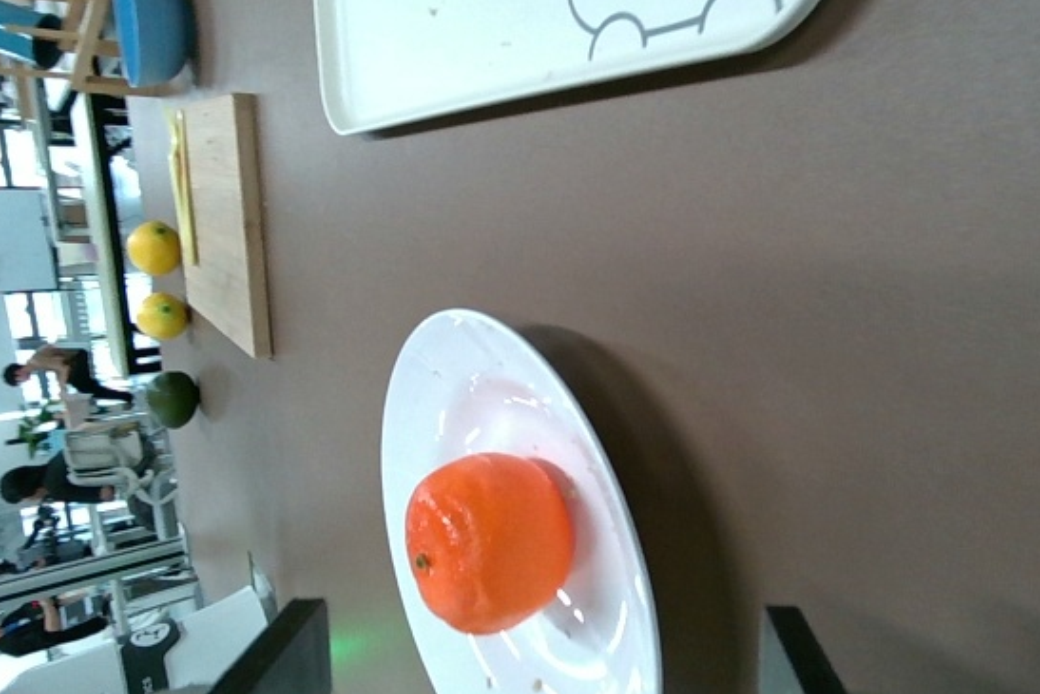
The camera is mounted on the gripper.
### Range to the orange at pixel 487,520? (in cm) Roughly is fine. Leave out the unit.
29

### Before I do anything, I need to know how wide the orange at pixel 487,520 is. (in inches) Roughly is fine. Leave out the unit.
3

